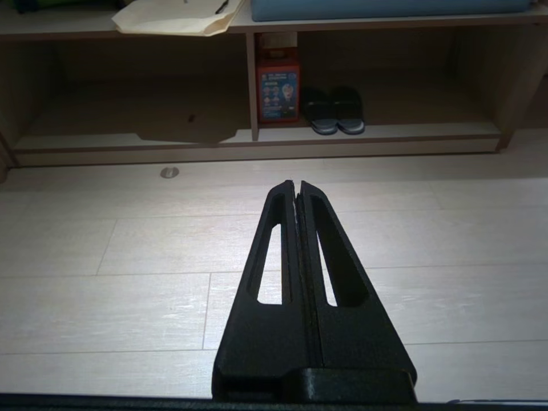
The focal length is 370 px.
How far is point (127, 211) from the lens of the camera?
3.471 feet

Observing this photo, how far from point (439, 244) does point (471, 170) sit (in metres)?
0.358

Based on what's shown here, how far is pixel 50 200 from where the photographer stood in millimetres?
1098

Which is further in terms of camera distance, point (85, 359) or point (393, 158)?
point (393, 158)

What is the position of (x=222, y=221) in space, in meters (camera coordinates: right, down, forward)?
(-0.142, 0.045, 1.029)

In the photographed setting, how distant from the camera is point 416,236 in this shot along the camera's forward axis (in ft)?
3.239

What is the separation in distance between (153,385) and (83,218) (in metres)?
0.552

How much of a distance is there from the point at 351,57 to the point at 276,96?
1.613ft

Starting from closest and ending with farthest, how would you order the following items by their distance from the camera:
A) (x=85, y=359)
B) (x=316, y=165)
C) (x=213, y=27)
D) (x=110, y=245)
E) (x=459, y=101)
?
(x=85, y=359) < (x=213, y=27) < (x=110, y=245) < (x=316, y=165) < (x=459, y=101)

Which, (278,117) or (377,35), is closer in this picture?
(278,117)

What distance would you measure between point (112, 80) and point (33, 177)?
0.538 metres

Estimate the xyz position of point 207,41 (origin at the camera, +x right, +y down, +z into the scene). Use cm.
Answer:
(-25.7, -63.0, 142.3)

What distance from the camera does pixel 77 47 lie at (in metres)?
1.420

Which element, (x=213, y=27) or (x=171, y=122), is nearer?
(x=213, y=27)

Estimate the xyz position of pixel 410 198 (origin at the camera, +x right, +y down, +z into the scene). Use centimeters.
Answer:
(39.7, -2.1, 108.9)

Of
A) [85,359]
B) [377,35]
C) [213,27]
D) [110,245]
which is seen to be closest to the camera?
[85,359]

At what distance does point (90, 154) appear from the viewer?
1181 millimetres

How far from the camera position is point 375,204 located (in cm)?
107.4

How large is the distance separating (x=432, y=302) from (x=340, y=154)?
55.9 centimetres

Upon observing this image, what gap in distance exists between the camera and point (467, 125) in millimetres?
1226

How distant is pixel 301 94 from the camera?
131.8cm

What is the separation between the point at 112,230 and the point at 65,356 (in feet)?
1.160

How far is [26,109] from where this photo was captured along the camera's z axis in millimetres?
1250
